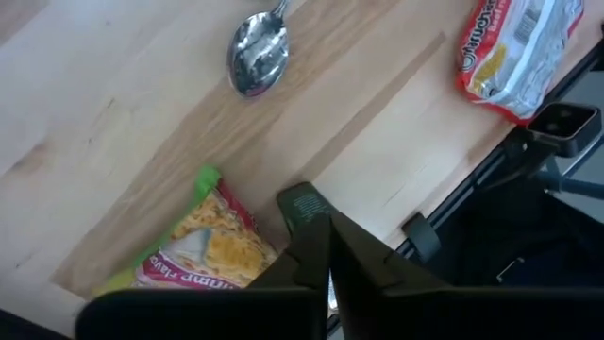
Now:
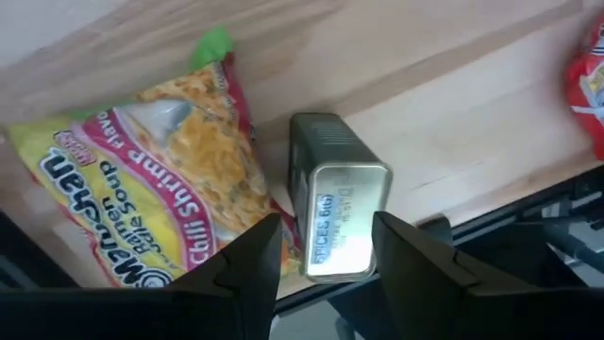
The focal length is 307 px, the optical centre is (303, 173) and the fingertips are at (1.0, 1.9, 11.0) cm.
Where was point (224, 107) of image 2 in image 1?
[231, 220]
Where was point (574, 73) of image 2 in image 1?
[460, 83]
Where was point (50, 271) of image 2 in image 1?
out of view
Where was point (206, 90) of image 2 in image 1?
[215, 214]
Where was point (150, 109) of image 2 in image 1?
[184, 242]
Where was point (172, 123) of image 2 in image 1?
[202, 246]
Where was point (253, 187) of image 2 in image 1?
[270, 262]
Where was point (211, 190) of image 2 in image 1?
[245, 277]
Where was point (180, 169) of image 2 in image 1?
[219, 274]
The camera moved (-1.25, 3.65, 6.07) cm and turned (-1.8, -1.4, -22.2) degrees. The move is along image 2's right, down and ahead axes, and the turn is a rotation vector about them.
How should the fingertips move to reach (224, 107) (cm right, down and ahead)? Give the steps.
Match in image 1: (231, 220)
Lens distortion: small
Corrected for the turn = (231, 220) rotated by (1.8, 1.4, 22.2) degrees = (228, 181)
Disparity in y = 181 - 107 = 74 px
Pixels from centre = 181 - 173 = 8 px
Depth = (focal length * move down - pixels from centre * move ahead) / disparity = (307 * 3.65 - 8 * 6.07) / 74 = (1120.55 - 48.56) / 74 = 1071.99 / 74 = 14.5 cm
Right of the camera = (x - centre x) * depth / focal length = (224 - 303) * 14.5 / 307 = -3.7 cm
Down from the camera = (y - centre y) * depth / focal length = (107 - 173) * 14.5 / 307 = -3.1 cm
Offset = (right, down, depth) - fingertips = (-3.7, -3.1, 14.5) - (1.0, 1.9, 11.0) = (-4.7, -5.0, 3.5) cm
Between the fingers? no
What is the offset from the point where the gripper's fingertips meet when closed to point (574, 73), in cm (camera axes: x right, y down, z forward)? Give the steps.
Match in image 1: (460, 83)
Lens distortion: small
Corrected for the turn = (460, 83) rotated by (1.8, 1.4, 22.2) degrees = (495, 140)
Disparity in x = 495 - 574 = -79 px
Pixels from centre = 495 - 303 = 192 px
Depth = (focal length * move right - pixels from centre * move ahead) / disparity = (307 * (-1.25) - 192 * 6.07) / (-79) = (-383.75 - 1165.44) / (-79) = -1549.19 / (-79) = 19.6 cm
Right of the camera ~ 17.5 cm
Down from the camera ~ -6.5 cm
Offset = (right, down, depth) - fingertips = (17.5, -6.5, 19.6) - (1.0, 1.9, 11.0) = (16.5, -8.4, 8.6) cm
Between the fingers? no
